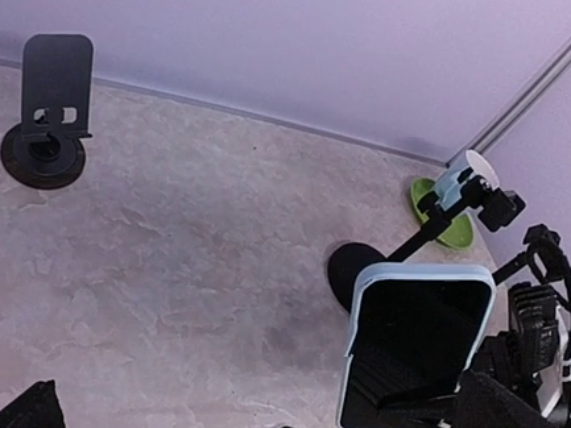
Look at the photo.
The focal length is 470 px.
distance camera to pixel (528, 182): 84.9cm
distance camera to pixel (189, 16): 54.4cm
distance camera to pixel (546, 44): 74.6cm
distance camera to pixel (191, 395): 38.6cm
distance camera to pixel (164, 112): 58.2cm
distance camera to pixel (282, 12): 57.5cm
